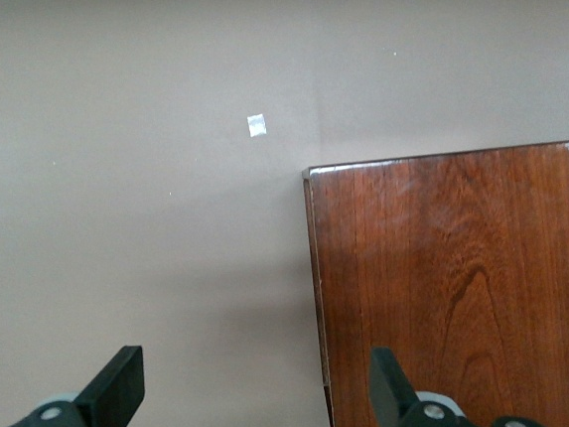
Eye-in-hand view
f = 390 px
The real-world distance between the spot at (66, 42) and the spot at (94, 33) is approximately 45 mm.
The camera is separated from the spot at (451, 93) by 568 mm.
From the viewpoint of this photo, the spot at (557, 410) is 393 mm away.
